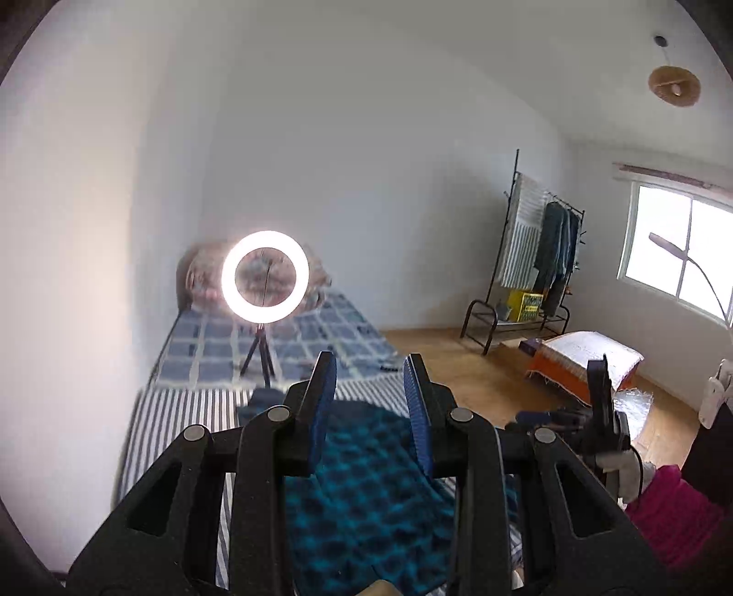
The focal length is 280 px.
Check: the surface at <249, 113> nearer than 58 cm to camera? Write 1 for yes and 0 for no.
0
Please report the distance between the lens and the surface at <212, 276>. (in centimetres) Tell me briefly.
Looking through the camera, the surface at <212, 276> is about 125.6 cm away.
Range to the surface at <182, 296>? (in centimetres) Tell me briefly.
In this image, the depth of the surface at <182, 296> is roughly 127.1 cm.
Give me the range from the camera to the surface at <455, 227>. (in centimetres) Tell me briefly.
The surface at <455, 227> appears at a camera distance of 229.8 cm.
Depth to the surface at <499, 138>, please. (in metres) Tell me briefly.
In camera coordinates, the surface at <499, 138> has a depth of 2.206 m.
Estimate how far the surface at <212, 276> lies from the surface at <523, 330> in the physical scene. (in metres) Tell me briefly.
distance from the surface at <523, 330> to the surface at <212, 276> is roughly 2.951 m
